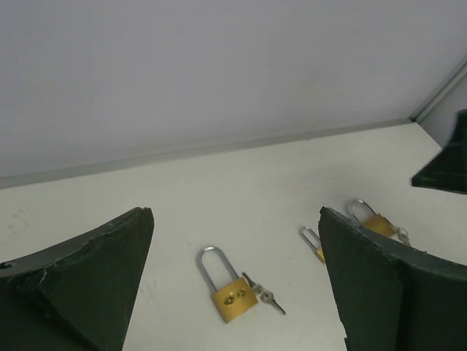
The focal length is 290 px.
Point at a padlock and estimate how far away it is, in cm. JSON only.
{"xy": [236, 297], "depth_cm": 42.2}
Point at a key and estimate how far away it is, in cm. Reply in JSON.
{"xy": [266, 296], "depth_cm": 44.6}
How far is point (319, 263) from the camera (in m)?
0.500
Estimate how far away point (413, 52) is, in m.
0.635
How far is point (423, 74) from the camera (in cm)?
72.2
